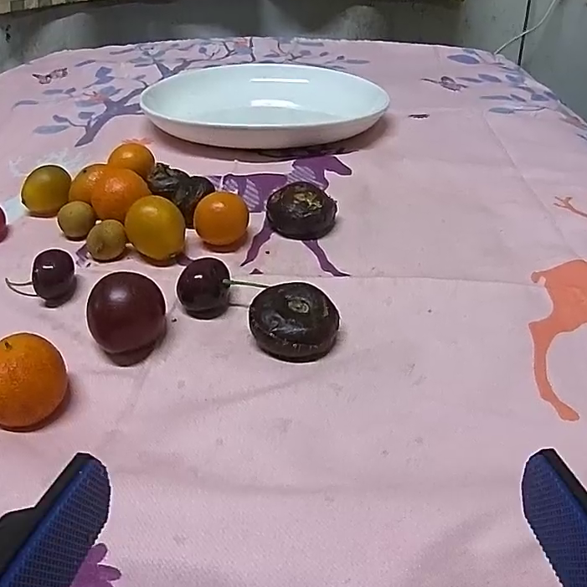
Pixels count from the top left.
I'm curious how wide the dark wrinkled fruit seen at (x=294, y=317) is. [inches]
1.7
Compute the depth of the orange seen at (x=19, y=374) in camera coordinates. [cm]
18.8
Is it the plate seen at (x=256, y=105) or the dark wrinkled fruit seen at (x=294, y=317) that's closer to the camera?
dark wrinkled fruit
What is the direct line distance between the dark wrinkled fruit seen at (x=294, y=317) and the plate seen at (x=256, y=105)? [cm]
38.8
